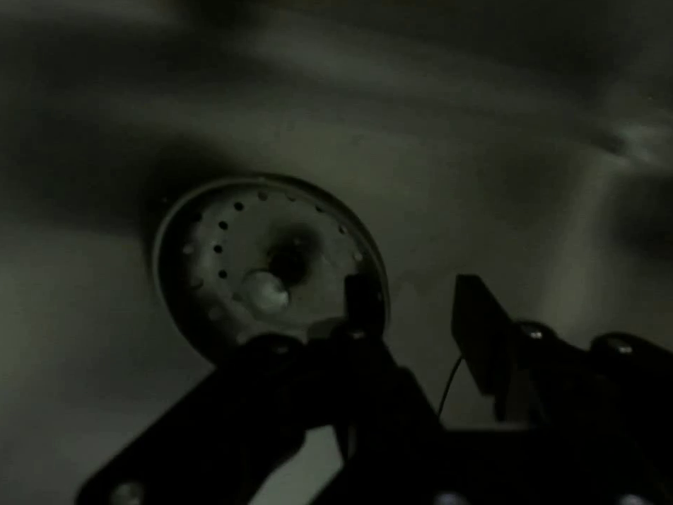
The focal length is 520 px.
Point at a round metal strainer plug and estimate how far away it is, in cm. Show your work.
Pixel: (261, 244)
Edge pixels: (156, 284), (370, 237)
Size in the image = √((370 - 156)² + (284 - 237)²) = 219 px
True size ≈ 7.4 cm
Distance = focal length × true size / size in the image = 520 × 7.4 / 219 = 17.6 cm
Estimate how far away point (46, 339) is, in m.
0.177
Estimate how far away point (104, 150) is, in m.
0.164
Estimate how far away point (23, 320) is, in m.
0.171
